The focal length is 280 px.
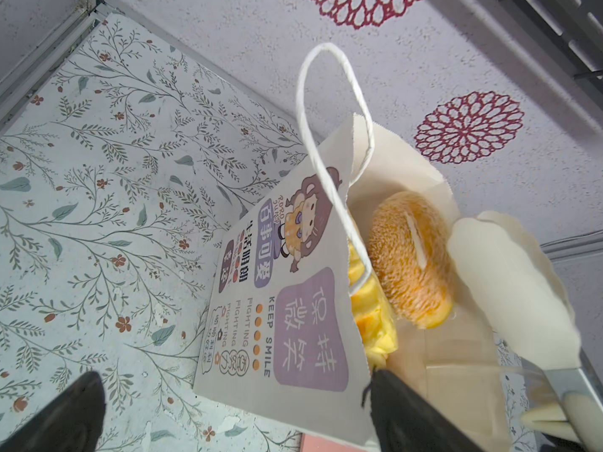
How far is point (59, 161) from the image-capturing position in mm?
322

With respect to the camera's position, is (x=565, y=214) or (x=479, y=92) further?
(x=565, y=214)

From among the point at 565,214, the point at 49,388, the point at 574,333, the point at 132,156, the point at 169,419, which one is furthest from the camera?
the point at 565,214

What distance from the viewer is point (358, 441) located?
135 millimetres

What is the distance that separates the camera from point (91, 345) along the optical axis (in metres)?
0.29

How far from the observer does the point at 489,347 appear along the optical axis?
22.7 cm

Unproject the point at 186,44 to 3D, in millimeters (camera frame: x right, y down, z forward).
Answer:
(-234, -346, 539)

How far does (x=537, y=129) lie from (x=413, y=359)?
0.58 metres

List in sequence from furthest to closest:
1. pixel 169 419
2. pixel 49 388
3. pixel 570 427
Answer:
pixel 169 419 > pixel 49 388 > pixel 570 427

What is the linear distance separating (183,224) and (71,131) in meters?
0.20

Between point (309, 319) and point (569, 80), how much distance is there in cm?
61.9

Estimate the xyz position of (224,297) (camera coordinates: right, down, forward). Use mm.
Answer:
(-98, 84, 342)

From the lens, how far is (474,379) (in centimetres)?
22.1

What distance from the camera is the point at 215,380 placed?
0.29m

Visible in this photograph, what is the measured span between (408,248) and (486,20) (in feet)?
1.45

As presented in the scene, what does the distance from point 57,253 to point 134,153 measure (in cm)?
17.2

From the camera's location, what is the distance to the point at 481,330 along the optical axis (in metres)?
0.23

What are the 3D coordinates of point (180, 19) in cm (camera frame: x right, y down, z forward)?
(-23.1, -36.9, 50.4)

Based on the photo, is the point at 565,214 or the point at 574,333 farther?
the point at 565,214

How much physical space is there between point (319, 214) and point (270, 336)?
3.84 inches

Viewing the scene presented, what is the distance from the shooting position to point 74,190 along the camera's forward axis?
1.060 feet

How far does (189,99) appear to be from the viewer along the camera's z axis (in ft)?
1.57

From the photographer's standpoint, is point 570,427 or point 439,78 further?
point 439,78
